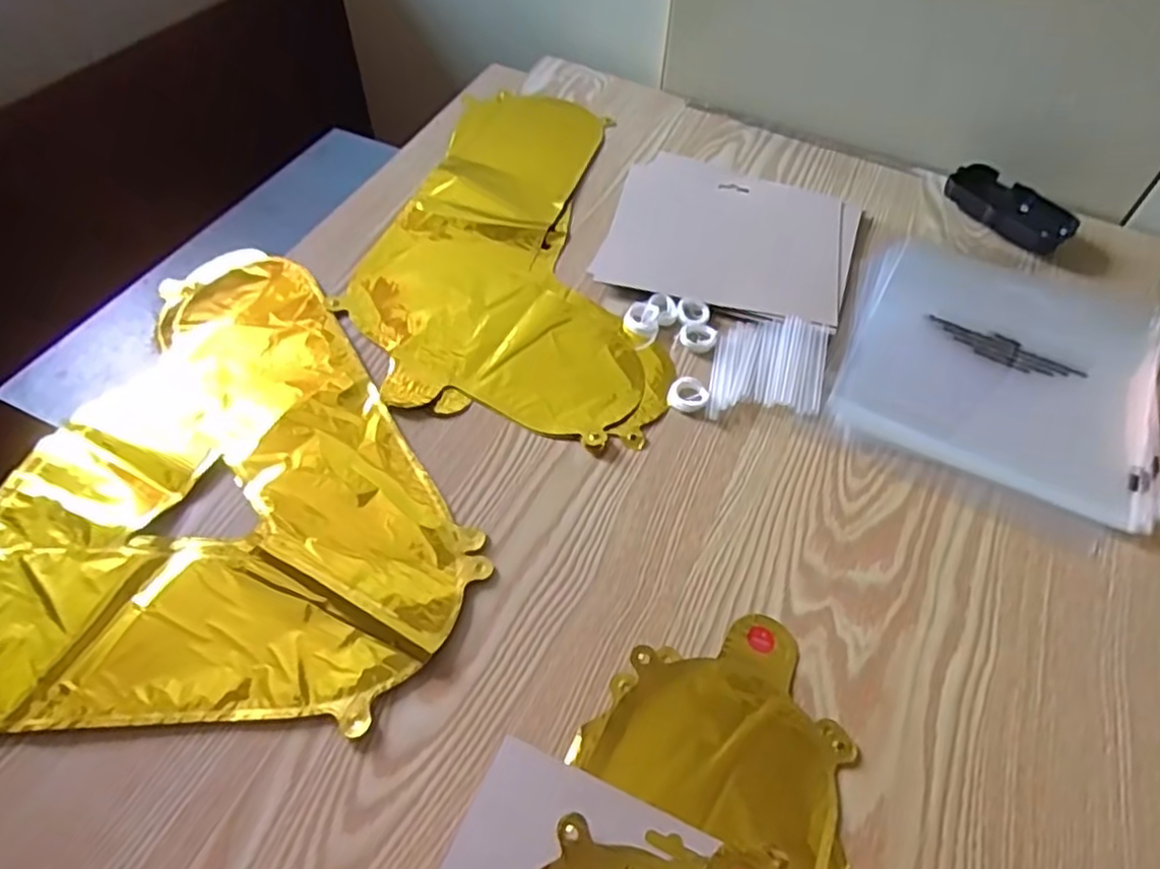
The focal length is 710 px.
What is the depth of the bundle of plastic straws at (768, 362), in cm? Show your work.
Endpoints: (711, 369), (825, 368)
Physical size: about 8.3 cm
Apparent size = sqrt((825 - 711)^2 + (369 - 368)^2) = 114 px
Depth = focal length * physical size / apparent size = 710 * 8.3 / 114 = 51.7 cm
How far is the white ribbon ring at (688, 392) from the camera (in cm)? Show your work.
Endpoints: (667, 394), (710, 395)
Physical size: about 3.0 cm
Apparent size = sqrt((710 - 667)^2 + (395 - 394)^2) = 43 px
Depth = focal length * physical size / apparent size = 710 * 3.0 / 43 = 49.5 cm
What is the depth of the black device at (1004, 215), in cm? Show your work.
Endpoints: (952, 173), (1064, 241)
Physical size: about 11.6 cm
Apparent size = sqrt((1064 - 952)^2 + (241 - 173)^2) = 131 px
Depth = focal length * physical size / apparent size = 710 * 11.6 / 131 = 62.9 cm
